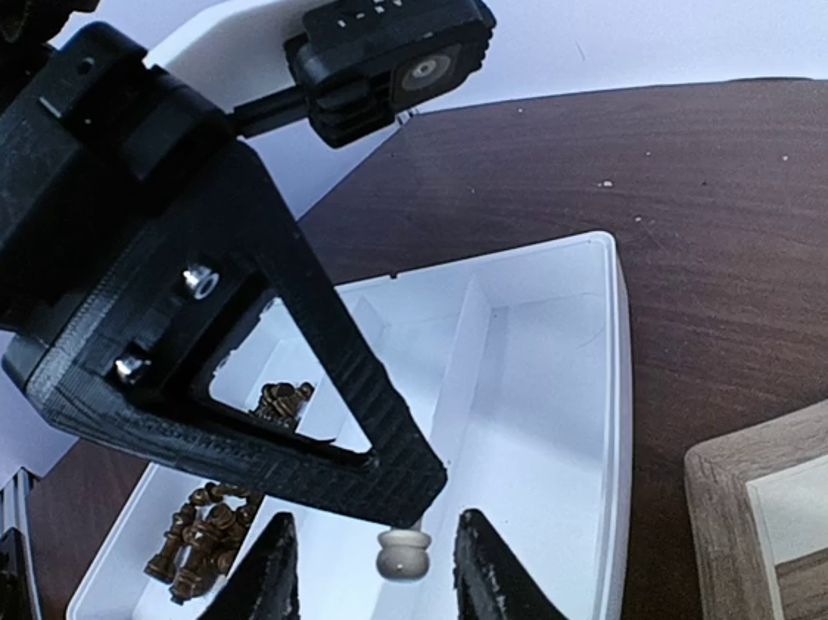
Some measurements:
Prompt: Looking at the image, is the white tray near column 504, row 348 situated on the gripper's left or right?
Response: right

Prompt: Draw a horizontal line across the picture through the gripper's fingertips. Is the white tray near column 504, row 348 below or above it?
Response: above

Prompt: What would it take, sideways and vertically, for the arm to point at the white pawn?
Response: right by 0.2 inches / down by 0.1 inches

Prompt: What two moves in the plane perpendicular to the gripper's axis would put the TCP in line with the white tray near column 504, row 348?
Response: right by 2.9 inches / down by 2.5 inches

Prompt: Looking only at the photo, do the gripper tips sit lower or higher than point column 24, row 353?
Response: lower

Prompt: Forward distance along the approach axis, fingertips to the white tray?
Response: around 6.6 inches

